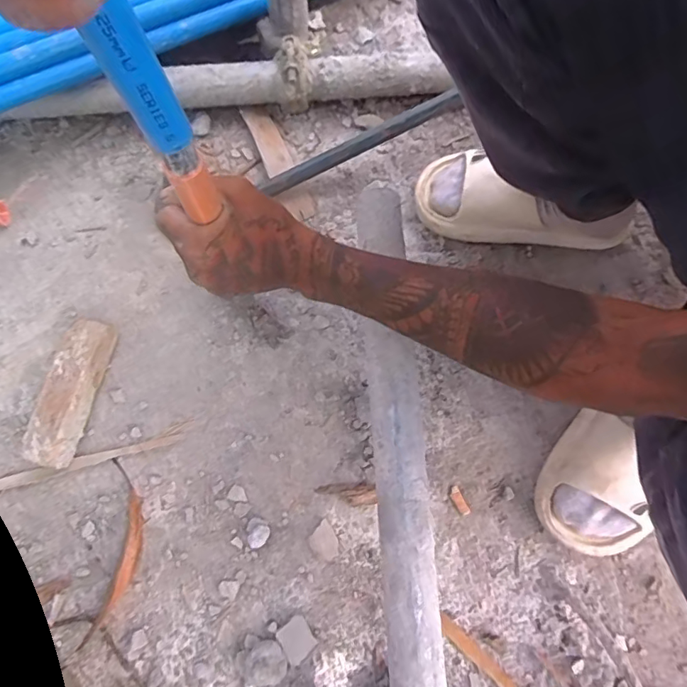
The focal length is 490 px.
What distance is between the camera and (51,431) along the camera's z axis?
1.696 feet

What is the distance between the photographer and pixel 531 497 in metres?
0.552

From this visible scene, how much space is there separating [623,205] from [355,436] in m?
0.378

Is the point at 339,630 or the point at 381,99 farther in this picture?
the point at 381,99

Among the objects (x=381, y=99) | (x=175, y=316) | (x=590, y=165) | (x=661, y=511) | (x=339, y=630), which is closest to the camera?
(x=661, y=511)

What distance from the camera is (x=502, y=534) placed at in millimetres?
541

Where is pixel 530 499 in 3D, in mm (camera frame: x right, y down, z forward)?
(212, 177, 552)

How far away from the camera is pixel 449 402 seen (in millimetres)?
576

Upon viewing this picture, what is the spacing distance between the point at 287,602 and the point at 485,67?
53.0 cm

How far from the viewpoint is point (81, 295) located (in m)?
0.595

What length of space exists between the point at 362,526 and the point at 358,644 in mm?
118

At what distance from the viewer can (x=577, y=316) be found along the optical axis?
0.315 metres

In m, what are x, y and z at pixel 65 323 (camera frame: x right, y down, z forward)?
(-0.335, -0.024, 0.586)

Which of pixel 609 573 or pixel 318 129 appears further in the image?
pixel 318 129

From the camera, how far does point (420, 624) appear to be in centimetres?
39.9

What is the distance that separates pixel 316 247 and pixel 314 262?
12mm

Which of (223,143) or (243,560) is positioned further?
(223,143)

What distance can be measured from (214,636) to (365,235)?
44.4 cm

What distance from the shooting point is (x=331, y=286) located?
14.75 inches

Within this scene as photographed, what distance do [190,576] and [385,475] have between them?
0.261 metres

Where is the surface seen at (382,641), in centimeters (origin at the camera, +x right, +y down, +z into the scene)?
(4.1, 31.5, 51.4)

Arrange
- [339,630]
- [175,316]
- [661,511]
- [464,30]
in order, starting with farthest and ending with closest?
[175,316] → [339,630] → [661,511] → [464,30]

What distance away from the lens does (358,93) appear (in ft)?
2.075
